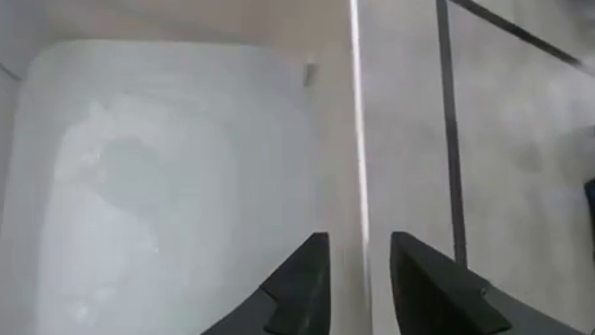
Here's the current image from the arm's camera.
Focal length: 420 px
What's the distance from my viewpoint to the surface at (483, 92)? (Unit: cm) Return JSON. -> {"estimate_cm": 145.2}
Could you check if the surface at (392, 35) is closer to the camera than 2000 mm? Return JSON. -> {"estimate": true}
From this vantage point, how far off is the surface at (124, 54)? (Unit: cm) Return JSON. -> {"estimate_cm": 20.4}
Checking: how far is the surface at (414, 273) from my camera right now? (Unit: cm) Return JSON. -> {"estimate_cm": 8.4}
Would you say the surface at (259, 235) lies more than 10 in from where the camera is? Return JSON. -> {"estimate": false}
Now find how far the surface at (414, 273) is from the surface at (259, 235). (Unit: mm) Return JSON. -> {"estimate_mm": 110}
